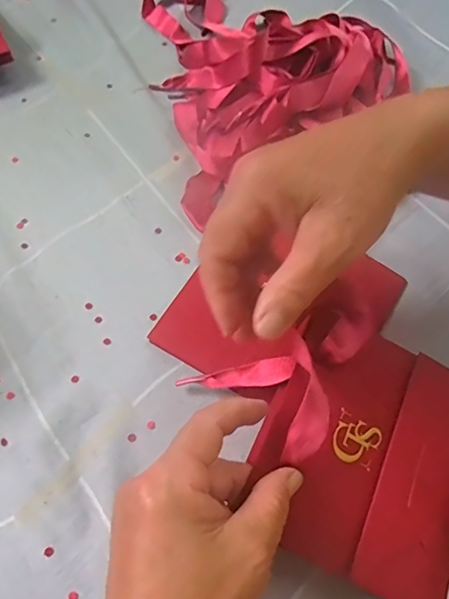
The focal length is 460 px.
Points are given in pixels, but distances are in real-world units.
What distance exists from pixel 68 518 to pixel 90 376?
0.303ft

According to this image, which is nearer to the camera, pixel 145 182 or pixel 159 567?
pixel 159 567

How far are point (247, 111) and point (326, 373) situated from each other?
0.255 m

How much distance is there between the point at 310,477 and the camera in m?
0.245

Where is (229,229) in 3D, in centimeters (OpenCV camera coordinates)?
(0.3, -3.1, 21.5)

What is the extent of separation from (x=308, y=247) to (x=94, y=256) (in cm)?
22.0

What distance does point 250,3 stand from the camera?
52.7 centimetres

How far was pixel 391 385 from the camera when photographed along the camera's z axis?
273 millimetres

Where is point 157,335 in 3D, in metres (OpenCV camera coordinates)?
(-0.047, 0.027, 0.334)

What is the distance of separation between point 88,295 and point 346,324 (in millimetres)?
196

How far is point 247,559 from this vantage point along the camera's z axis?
0.593 ft

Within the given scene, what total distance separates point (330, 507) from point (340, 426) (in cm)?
4.5

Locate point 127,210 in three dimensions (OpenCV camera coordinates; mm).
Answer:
(-81, -73, 396)

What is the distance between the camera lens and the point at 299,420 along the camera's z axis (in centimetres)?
23.7

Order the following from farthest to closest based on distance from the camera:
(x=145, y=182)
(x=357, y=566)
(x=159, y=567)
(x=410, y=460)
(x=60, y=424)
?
(x=145, y=182), (x=60, y=424), (x=410, y=460), (x=357, y=566), (x=159, y=567)

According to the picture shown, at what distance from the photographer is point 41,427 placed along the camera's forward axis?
30.6cm

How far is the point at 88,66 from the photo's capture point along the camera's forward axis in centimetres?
48.9

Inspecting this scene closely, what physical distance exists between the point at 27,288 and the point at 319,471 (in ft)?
0.846

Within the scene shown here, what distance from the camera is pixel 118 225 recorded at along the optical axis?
389mm

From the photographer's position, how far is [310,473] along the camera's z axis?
0.808 feet

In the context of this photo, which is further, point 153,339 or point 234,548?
point 153,339

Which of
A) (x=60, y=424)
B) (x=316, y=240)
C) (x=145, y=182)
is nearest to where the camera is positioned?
(x=316, y=240)
